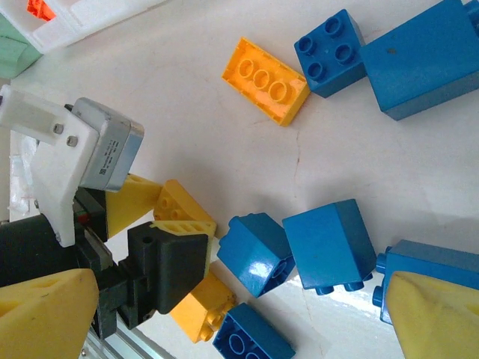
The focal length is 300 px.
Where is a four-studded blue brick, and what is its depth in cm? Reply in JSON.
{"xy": [328, 51], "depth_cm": 15.4}
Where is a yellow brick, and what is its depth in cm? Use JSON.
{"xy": [200, 313], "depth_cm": 20.3}
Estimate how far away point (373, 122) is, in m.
0.158
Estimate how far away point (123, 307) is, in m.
0.182
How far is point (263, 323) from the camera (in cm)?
20.0
